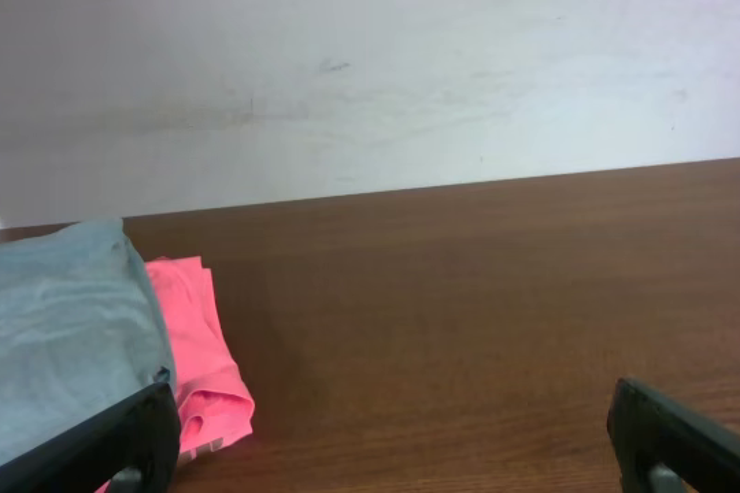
[INFO] the grey-blue T-shirt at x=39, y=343 depth along approach from the fingertips: 12 centimeters
[INFO] the folded coral-red tee lateral position vs fingertips: left 13 centimeters
[INFO] the grey-blue T-shirt lateral offset from jaws: left 20 centimeters
